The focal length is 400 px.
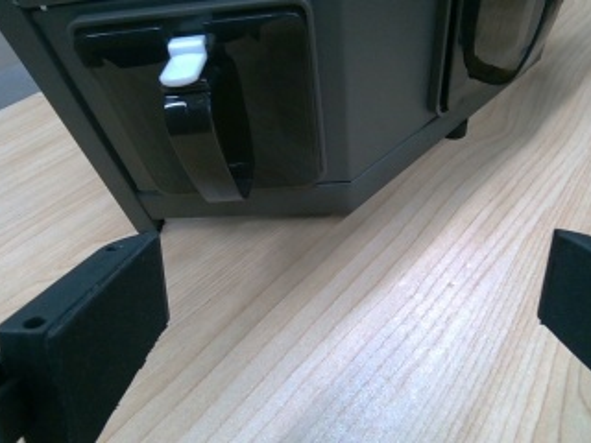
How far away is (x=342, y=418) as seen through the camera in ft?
0.384

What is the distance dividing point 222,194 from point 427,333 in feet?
0.265

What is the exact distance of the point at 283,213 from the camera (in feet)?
0.551

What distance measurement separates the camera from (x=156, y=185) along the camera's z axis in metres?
0.150

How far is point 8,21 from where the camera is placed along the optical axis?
0.375ft

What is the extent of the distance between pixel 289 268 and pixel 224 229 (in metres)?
0.038

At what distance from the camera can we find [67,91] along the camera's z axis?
128 millimetres

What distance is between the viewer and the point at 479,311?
0.134 metres

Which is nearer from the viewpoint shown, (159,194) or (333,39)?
(333,39)

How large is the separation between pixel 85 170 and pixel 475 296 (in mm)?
205

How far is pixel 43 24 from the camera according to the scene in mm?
115

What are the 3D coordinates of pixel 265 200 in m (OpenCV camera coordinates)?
(-0.012, -0.008, 0.162)

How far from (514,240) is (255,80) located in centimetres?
11.3

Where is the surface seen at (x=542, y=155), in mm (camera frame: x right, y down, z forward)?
(114, -30, 181)

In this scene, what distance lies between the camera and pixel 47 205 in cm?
20.8

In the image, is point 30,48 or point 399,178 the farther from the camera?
point 399,178

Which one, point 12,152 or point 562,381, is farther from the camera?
point 12,152

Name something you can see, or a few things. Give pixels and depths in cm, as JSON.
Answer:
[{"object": "white lever", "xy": [183, 59], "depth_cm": 10.4}, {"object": "dark grey stand", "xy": [368, 102], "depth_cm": 13.6}, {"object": "black curved handle", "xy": [204, 139], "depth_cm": 10.9}]
